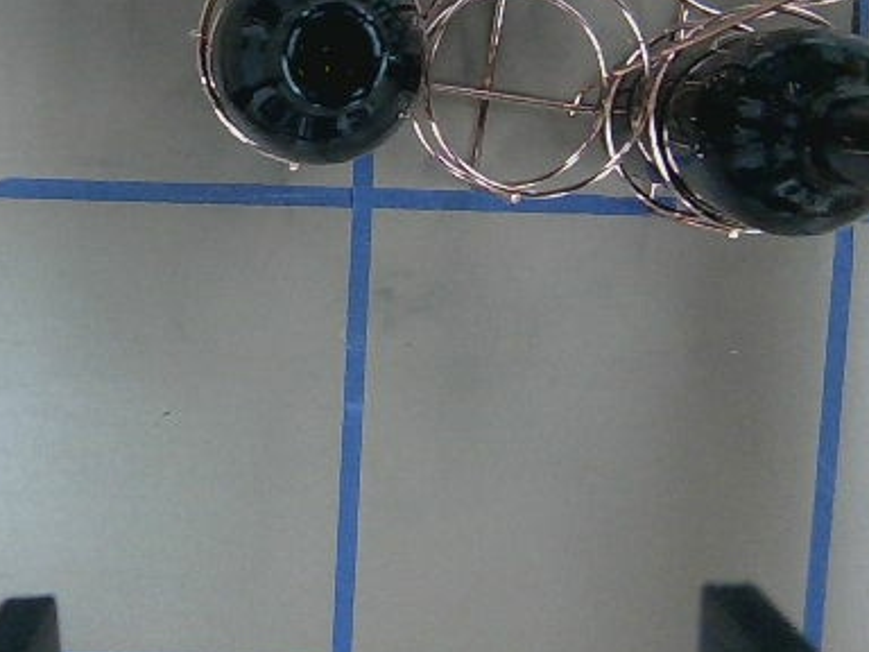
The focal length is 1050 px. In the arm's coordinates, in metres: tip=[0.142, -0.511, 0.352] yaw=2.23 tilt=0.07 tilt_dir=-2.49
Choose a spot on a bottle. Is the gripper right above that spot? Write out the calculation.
Bottle: pixel (790, 130)
Going straight down, the gripper lands at: (322, 326)
Error right in the picture ≈ 0.147 m
Error up in the picture ≈ 0.082 m
Picture right, in the arm's axes = (cos(yaw), sin(yaw)) = (cos(2.23), sin(2.23)) = (-0.612, 0.790)
Picture up, in the arm's axes = (-sin(yaw), cos(yaw)) = (-0.790, -0.612)
Move = error right · picture right + error up · picture up = 0.147 · (-0.612, 0.790) + 0.082 · (-0.790, -0.612) = (-0.155, 0.066) m
Target = tip + move = (0.142, -0.511) + (-0.155, 0.066) = (-0.013, -0.445) m
Length of the move = √((-0.155)² + 0.066²) = 0.168 m
Lined up (within 0.02 m)? 0.168 ≥ 0.02, so no
